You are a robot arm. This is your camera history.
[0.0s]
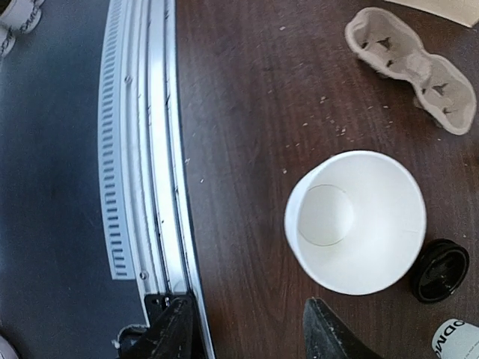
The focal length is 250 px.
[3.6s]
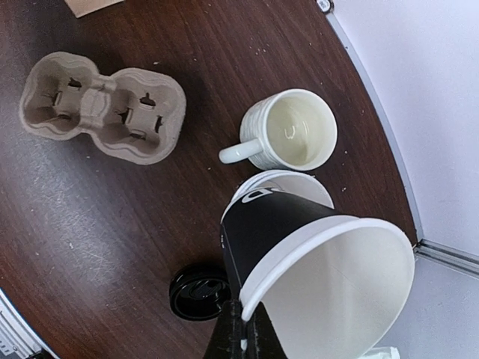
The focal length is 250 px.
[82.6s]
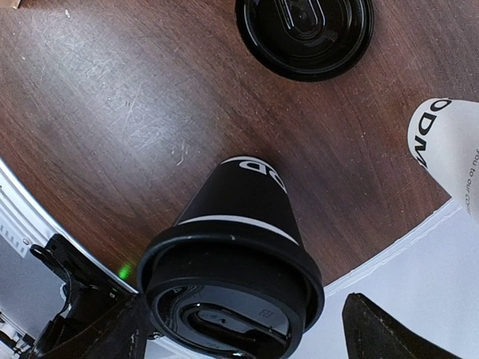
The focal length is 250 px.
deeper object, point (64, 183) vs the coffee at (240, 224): point (64, 183)
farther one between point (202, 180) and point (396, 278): point (396, 278)
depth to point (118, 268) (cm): 25.4
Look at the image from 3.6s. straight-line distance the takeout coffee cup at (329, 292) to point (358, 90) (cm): 35.6
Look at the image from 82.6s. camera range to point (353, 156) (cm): 19.3
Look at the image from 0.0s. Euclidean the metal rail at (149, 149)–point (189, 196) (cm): 8.2
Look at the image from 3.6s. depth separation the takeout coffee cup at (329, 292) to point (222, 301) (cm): 18.6
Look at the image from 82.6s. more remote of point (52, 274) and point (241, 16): point (52, 274)
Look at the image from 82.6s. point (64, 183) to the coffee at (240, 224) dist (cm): 20.8
